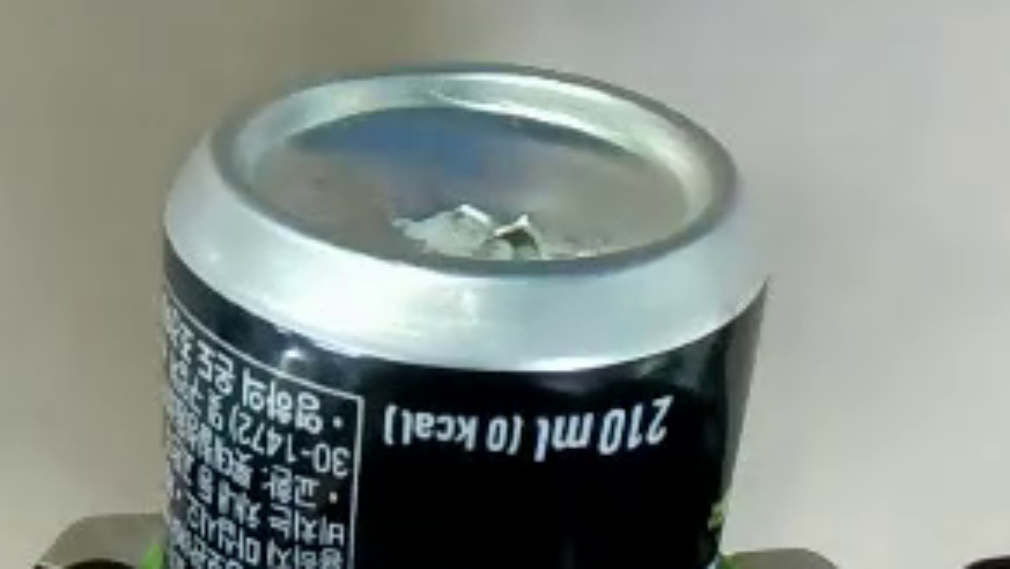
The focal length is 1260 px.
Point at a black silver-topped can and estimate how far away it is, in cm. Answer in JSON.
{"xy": [466, 293], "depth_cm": 8.9}
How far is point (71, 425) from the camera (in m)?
0.18
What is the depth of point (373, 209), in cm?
10.4
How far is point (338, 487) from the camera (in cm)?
9.1
